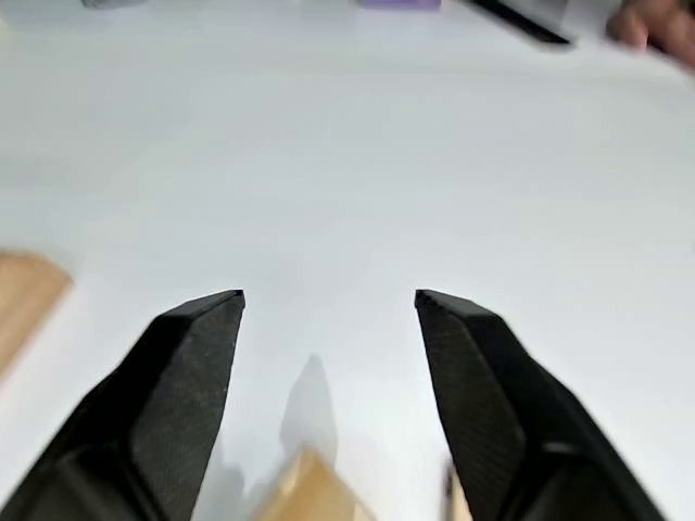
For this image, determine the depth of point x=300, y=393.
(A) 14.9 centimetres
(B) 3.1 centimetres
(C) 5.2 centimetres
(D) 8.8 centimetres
A

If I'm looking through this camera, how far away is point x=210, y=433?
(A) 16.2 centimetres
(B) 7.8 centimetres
B

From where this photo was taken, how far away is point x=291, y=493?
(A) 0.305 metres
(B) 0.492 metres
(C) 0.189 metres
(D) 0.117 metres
D

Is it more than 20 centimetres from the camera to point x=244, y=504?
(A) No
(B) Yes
A

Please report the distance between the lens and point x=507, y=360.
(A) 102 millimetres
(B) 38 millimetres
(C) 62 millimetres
C

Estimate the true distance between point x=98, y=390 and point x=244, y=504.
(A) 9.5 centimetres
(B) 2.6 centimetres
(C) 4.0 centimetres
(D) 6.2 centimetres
A

